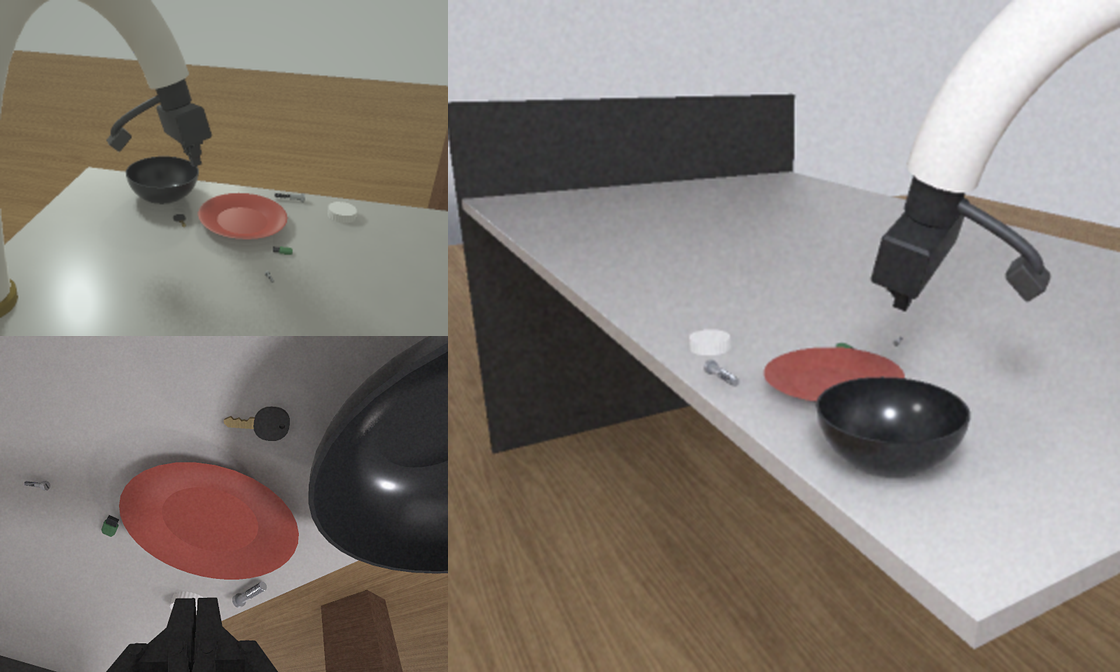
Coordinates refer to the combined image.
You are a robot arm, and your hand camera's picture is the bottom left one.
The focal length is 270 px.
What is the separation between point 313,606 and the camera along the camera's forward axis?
6.880 feet

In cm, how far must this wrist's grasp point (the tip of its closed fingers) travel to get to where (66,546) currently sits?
32.4

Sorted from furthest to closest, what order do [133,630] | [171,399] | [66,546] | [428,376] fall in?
[133,630] → [66,546] → [171,399] → [428,376]

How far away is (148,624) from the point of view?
559 millimetres

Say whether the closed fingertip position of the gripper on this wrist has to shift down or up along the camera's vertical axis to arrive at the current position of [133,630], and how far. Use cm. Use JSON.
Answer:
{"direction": "down", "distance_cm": 23.5}

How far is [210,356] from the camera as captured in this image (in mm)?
166

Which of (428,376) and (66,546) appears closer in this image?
(428,376)

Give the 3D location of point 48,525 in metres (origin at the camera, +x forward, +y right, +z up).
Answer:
(0.344, -0.223, -0.027)

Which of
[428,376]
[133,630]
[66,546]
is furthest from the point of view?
[133,630]

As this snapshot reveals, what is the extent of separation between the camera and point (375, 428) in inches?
6.92

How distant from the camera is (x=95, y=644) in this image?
772mm

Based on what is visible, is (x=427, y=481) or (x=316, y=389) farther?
(x=427, y=481)

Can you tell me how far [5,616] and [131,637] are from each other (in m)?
0.363

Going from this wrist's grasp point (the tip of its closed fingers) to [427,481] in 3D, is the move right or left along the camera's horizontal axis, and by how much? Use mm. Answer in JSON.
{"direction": "right", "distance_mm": 160}

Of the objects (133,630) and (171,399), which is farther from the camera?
(133,630)

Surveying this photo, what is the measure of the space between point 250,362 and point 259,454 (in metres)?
0.068

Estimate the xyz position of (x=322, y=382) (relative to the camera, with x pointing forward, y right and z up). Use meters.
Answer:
(0.166, 0.060, 0.074)

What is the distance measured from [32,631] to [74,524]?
0.684 metres

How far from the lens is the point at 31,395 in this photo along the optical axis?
0.684 ft

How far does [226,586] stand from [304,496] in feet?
0.666

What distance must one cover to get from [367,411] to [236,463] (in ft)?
0.322

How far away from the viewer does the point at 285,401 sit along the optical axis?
17.8cm

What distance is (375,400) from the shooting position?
0.524 ft

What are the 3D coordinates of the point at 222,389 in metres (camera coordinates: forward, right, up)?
(0.179, -0.001, 0.076)

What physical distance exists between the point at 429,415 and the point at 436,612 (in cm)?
229.3

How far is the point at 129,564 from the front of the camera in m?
0.383

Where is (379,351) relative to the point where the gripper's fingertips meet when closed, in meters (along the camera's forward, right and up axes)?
(0.022, 0.099, 0.134)
